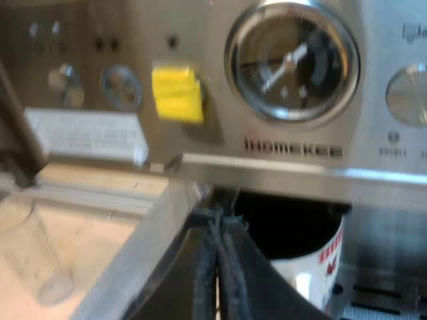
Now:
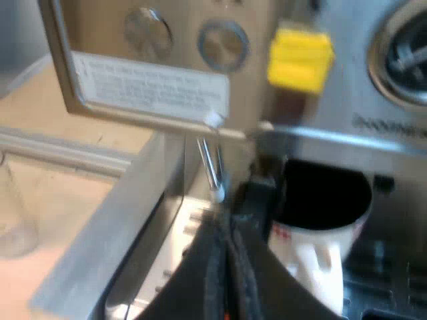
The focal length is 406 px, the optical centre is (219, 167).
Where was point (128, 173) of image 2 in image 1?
[148, 214]
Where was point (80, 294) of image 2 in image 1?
out of view
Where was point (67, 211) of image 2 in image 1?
[101, 255]
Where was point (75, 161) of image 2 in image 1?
[111, 208]
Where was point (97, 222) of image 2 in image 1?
[117, 262]
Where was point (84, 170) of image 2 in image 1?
[118, 216]
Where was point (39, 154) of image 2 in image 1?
[81, 205]
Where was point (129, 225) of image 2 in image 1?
[145, 262]
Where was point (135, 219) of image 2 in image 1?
[151, 256]
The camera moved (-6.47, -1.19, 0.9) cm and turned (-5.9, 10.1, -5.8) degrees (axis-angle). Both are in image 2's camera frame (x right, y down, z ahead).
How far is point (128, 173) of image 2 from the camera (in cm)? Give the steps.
In image 1: (148, 214)
Lens distortion: small
Corrected for the turn = (148, 214) rotated by (5.9, -10.1, 5.8) degrees = (69, 162)
Shift in x = 69 - 128 = -59 px
Pixels from centre = 69 - 219 = -150 px
Depth = (focal length * move right - pixels from centre * move ahead) / shift = (406 * (-6.47) - (-150) * 0.9) / (-59) = (-2626.82 - (-135)) / (-59) = -2491.82 / (-59) = 42.2 cm
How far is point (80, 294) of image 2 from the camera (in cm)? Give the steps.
In image 1: out of view, so can't triangulate
Depth ≈ 32.0 cm
